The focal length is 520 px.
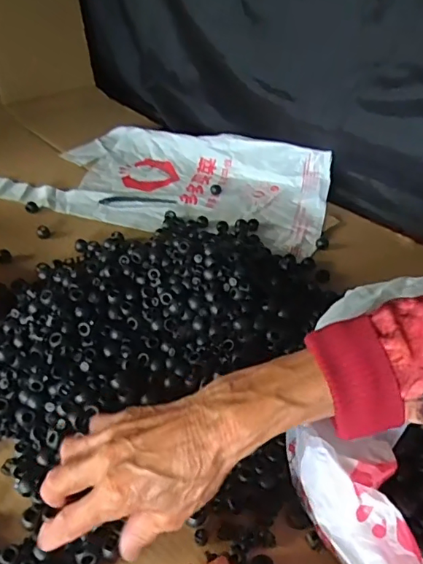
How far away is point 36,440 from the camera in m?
0.402

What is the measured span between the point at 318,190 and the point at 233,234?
167mm

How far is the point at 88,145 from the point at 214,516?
618 mm

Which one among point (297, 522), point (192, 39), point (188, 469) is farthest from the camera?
point (192, 39)

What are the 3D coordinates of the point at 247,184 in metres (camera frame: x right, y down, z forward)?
(0.052, -0.141, 0.749)

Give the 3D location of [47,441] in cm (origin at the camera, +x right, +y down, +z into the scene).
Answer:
(-12.6, 12.2, 39.6)

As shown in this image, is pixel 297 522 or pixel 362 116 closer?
pixel 297 522

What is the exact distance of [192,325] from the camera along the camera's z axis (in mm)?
478

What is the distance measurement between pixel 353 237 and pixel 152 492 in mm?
472

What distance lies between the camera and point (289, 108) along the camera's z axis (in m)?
0.731

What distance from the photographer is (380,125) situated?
2.137ft

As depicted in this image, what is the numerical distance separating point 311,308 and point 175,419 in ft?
0.794

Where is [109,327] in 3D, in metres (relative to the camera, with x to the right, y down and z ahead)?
(-0.093, 0.041, 0.467)

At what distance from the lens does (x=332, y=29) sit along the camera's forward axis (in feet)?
2.129

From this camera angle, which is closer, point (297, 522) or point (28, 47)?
point (297, 522)

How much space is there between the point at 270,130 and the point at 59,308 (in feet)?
1.545

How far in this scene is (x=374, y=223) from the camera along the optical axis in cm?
70.3

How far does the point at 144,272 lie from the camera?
51.6cm

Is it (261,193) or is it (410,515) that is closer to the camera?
(410,515)

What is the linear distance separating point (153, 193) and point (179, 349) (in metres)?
0.312

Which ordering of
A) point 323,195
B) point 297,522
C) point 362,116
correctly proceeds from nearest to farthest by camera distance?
point 297,522 → point 362,116 → point 323,195

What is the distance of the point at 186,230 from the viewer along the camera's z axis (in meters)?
0.636

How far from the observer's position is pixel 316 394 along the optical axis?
30.3 cm
